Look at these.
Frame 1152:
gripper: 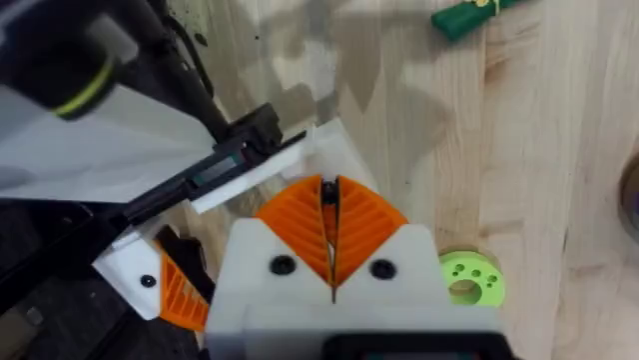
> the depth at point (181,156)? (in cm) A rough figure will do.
17 cm
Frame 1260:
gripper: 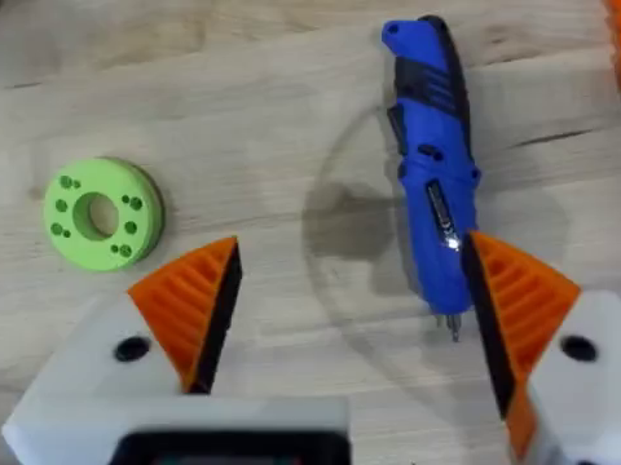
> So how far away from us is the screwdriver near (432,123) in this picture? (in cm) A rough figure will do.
31 cm
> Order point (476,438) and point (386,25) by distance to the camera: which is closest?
point (386,25)
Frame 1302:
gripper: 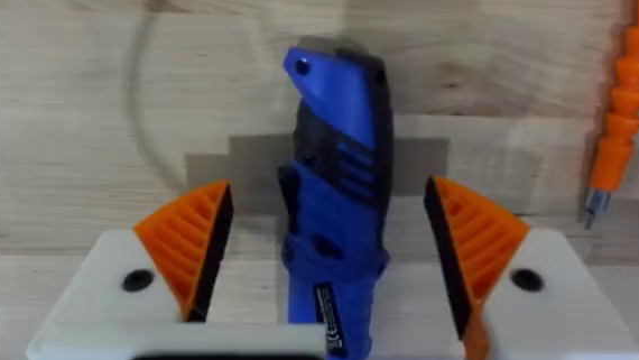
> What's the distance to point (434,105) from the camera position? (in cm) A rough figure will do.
21 cm
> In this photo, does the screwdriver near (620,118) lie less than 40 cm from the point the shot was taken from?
yes
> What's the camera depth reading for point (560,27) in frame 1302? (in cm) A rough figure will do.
20 cm
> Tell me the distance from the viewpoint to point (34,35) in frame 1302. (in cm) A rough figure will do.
19 cm
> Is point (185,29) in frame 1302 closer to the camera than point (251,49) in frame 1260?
yes
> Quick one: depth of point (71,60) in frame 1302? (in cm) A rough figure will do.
20 cm
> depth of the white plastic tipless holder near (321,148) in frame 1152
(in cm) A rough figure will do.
19 cm
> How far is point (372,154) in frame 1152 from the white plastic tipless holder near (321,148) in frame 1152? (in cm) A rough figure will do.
19 cm
